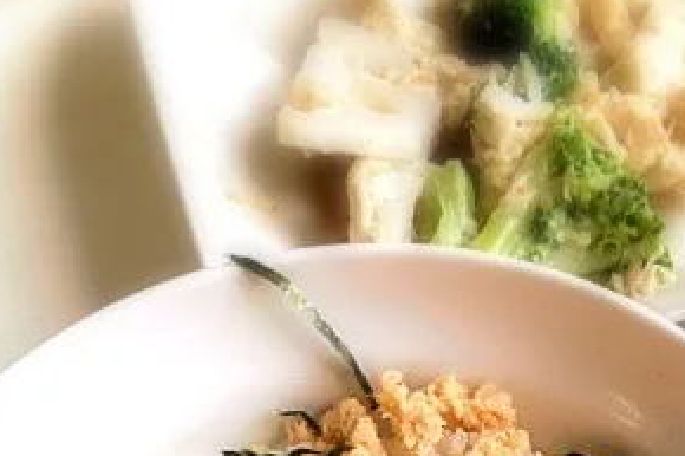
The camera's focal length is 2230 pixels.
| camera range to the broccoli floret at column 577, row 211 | 15.2 inches |
